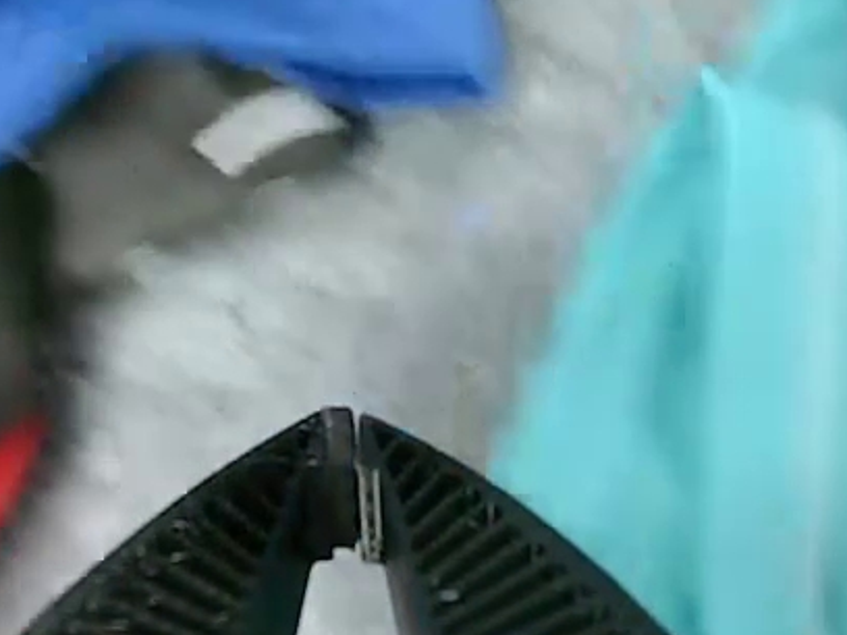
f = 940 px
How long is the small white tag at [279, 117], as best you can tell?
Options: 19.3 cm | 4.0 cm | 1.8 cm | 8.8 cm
1.8 cm
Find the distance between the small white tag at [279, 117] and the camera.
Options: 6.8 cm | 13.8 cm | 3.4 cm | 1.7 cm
13.8 cm
